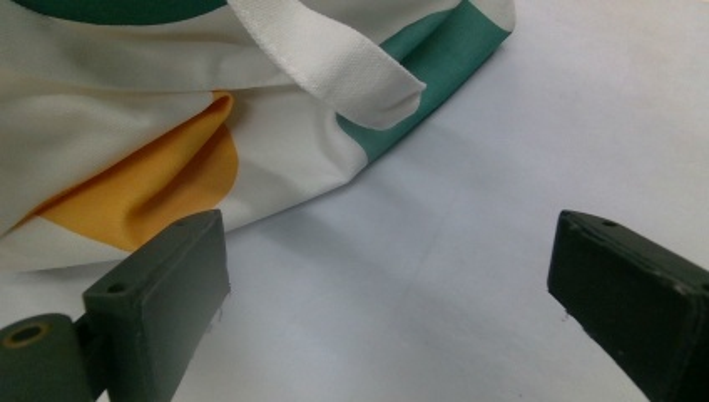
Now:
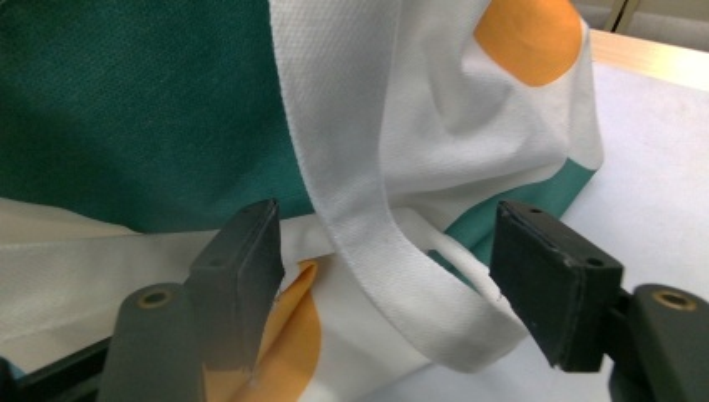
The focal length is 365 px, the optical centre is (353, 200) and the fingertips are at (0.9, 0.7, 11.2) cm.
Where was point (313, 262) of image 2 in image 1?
[229, 94]
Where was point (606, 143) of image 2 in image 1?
[518, 12]
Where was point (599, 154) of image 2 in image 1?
[511, 17]
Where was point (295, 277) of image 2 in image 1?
[209, 105]
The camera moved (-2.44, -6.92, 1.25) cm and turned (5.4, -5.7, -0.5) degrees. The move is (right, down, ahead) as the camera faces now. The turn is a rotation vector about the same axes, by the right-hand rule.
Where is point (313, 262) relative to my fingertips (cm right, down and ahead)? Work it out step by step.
In image 1: (229, 94)
Lens distortion: small
Without the rotation = (229, 94) rotated by (-5.4, 5.7, 0.5) degrees = (271, 132)
Disparity in y = 132 - 262 = -130 px
Pixels from centre = 132 - 200 = -68 px
Depth = (focal length * move down - pixels from centre * move ahead) / disparity = (365 * (-6.92) - (-68) * 1.25) / (-130) = (-2525.8 - (-85)) / (-130) = -2440.8 / (-130) = 18.8 cm
Right of the camera = (x - centre x) * depth / focal length = (313 - 353) * 18.8 / 365 = -2.1 cm
Down from the camera = (y - centre y) * depth / focal length = (262 - 200) * 18.8 / 365 = 3.2 cm
From the fingertips = (right, down, depth) - fingertips = (-2.1, 3.2, 18.8) - (0.9, 0.7, 11.2) = (-3.0, 2.5, 7.6) cm
Between the fingers? no
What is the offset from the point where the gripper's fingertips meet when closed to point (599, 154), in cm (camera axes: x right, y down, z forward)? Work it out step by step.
In image 1: (511, 17)
Lens distortion: small
Without the rotation = (511, 17) rotated by (-5.4, 5.7, 0.5) degrees = (550, 52)
Disparity in y = 52 - 154 = -102 px
Pixels from centre = 52 - 200 = -148 px
Depth = (focal length * move down - pixels from centre * move ahead) / disparity = (365 * (-6.92) - (-148) * 1.25) / (-102) = (-2525.8 - (-185)) / (-102) = -2340.8 / (-102) = 22.9 cm
Right of the camera: about 15.6 cm
Down from the camera: about -2.9 cm
From the fingertips = (right, down, depth) - fingertips = (15.6, -2.9, 22.9) - (0.9, 0.7, 11.2) = (14.7, -3.6, 11.7) cm
Between the fingers? no
